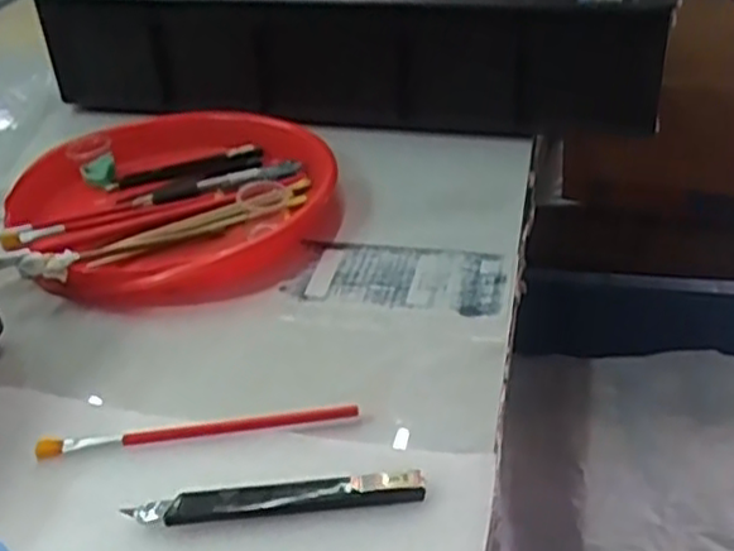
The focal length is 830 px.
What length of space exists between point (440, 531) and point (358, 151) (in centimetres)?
44.6

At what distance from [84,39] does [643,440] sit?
645mm

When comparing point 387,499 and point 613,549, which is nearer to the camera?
point 387,499

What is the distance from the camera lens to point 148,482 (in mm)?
410

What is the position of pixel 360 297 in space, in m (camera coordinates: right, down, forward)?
(-0.004, 0.015, 0.552)

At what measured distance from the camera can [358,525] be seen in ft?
1.264

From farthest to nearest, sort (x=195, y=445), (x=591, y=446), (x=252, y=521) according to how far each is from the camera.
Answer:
(x=591, y=446) > (x=195, y=445) > (x=252, y=521)

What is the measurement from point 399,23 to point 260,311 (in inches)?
10.90

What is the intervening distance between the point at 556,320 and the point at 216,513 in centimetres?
53.3

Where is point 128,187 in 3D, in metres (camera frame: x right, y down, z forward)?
(-0.201, -0.074, 0.697)

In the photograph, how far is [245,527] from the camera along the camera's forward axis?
0.387 m

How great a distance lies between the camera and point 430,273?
1.865 ft

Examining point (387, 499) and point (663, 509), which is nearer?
point (387, 499)

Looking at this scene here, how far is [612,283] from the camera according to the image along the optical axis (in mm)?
819

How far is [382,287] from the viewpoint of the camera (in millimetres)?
561

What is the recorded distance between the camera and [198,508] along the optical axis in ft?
1.284

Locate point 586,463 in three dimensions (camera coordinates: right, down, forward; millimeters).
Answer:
(189, 162, 711)

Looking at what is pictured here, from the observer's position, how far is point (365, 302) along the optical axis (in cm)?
54.9

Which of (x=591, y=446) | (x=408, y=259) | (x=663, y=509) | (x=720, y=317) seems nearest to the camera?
(x=408, y=259)

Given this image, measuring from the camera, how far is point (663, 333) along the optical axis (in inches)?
32.70

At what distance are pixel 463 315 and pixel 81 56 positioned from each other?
0.507 m

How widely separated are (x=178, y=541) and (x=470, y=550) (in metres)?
0.133

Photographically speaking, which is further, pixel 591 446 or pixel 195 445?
pixel 591 446
